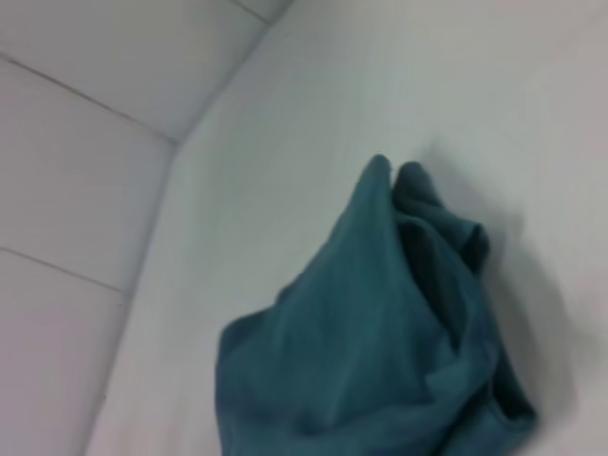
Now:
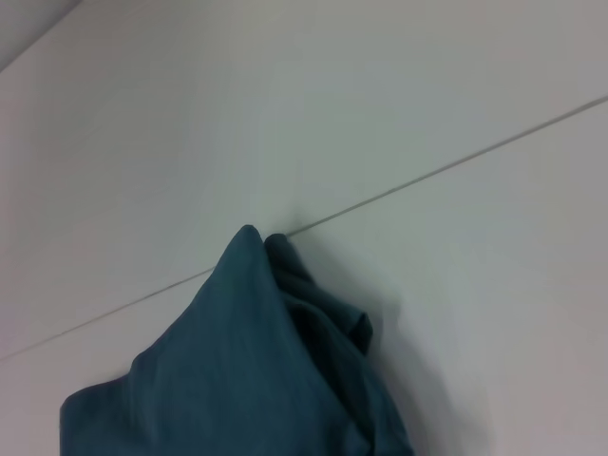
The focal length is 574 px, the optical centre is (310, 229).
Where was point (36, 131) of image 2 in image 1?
[221, 152]
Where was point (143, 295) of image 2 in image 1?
[296, 249]
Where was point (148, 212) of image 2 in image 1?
[300, 180]
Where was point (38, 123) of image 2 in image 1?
[223, 146]
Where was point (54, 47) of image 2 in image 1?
[235, 85]
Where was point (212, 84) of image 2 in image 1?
[352, 57]
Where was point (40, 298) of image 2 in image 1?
[220, 278]
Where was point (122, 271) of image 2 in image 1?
[279, 235]
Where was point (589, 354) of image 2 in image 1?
out of view
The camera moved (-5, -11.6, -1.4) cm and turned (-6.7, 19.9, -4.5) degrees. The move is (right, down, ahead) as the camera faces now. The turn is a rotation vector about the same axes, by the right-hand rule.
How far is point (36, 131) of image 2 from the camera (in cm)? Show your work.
In image 1: (221, 152)
Lens distortion: small
With the camera's turn undone = (221, 152) rotated by (6.7, -19.9, 4.5) degrees = (1, 51)
Shift in y = 51 - 131 = -80 px
Pixels from centre = 51 - 229 = -178 px
Depth = (focal length * move down - pixels from centre * move ahead) / shift = (574 * (-11.6) - (-178) * (-1.4)) / (-80) = (-6658.4 - 249.2) / (-80) = -6907.6 / (-80) = 86.3 cm
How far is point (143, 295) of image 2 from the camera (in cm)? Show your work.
In image 1: (296, 249)
Lens distortion: small
With the camera's turn undone = (296, 249) rotated by (6.7, -19.9, 4.5) degrees = (87, 171)
Shift in y = 171 - 295 = -124 px
Pixels from centre = 171 - 229 = -58 px
Depth = (focal length * move down - pixels from centre * move ahead) / shift = (574 * (-11.6) - (-58) * (-1.4)) / (-124) = (-6658.4 - 81.2) / (-124) = -6739.6 / (-124) = 54.4 cm
